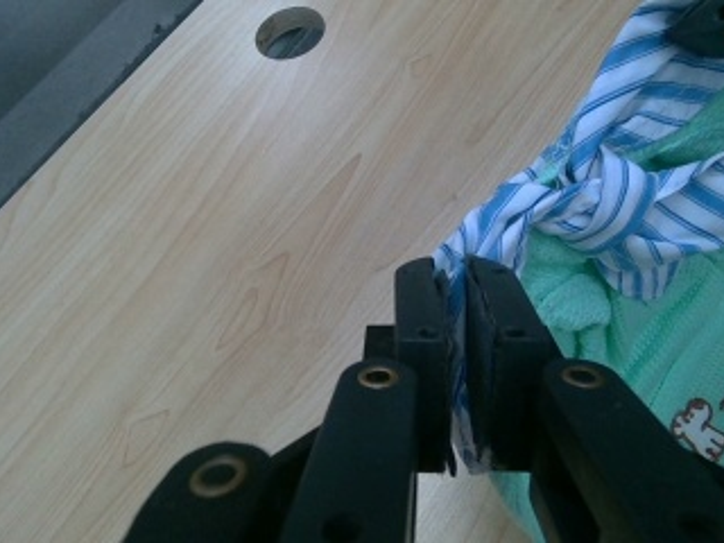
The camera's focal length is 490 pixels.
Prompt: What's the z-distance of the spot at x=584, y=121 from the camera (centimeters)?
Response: 9.5 cm

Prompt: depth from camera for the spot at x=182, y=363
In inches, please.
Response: 10.2 in

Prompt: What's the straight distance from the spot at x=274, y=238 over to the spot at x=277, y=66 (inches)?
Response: 5.0 in

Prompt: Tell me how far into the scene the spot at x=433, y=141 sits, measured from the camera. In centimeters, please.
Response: 27.9 cm

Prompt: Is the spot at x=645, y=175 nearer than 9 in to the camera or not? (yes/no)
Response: yes

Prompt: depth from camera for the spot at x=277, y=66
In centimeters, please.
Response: 32.7 cm

